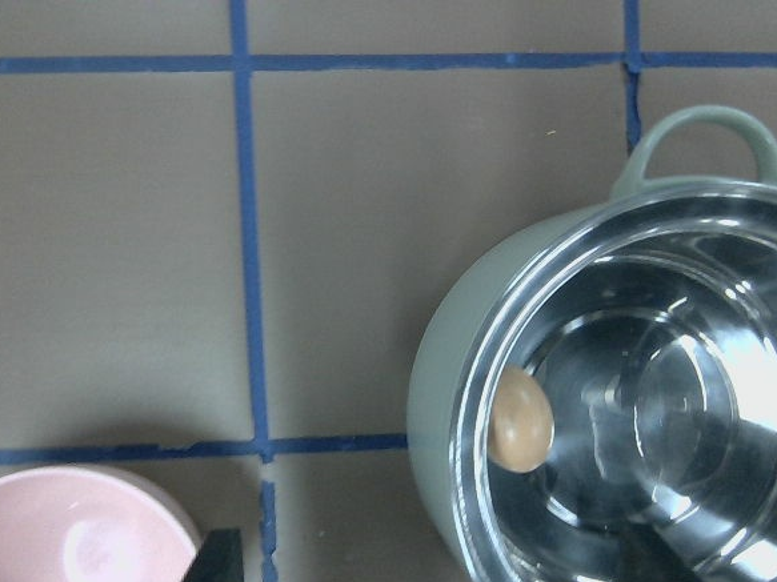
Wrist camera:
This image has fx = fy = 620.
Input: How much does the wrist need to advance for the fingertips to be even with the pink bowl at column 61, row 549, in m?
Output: 0.202m.
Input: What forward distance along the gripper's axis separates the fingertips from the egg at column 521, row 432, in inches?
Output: 6.1in.
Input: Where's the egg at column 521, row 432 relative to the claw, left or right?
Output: Right.
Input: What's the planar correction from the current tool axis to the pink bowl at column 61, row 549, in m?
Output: Left: 0.204m, down: 0.102m.
